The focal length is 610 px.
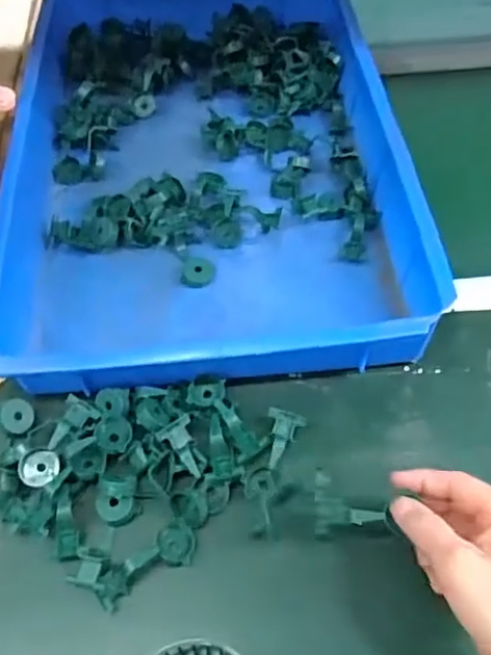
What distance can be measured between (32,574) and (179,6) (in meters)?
0.666

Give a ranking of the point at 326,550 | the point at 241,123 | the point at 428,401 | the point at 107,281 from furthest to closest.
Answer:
the point at 241,123 > the point at 107,281 > the point at 428,401 > the point at 326,550

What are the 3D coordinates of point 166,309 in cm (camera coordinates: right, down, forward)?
(-7.0, -1.6, 53.9)

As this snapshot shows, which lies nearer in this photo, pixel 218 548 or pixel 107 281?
pixel 218 548

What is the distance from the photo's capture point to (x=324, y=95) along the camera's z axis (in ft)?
2.270

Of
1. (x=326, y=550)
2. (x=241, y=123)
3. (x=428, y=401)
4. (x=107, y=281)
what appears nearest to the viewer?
(x=326, y=550)

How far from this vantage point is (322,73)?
693mm

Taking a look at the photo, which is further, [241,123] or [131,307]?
[241,123]

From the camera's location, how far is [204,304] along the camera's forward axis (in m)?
0.541

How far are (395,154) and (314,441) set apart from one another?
27.8 centimetres

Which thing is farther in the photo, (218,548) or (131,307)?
(131,307)

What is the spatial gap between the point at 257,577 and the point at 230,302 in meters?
0.229

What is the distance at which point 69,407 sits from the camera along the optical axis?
479mm

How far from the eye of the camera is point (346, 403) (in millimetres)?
497

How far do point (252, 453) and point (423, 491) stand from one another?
131mm

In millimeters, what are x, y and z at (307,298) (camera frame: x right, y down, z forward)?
(55, -25, 537)

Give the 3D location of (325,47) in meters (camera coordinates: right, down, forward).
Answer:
(0.090, -0.315, 0.687)

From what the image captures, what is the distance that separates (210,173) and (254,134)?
67 mm

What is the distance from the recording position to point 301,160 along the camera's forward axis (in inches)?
25.04

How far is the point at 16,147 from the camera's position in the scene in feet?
1.923

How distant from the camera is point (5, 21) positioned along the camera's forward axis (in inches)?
32.64

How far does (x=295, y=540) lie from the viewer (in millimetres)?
441
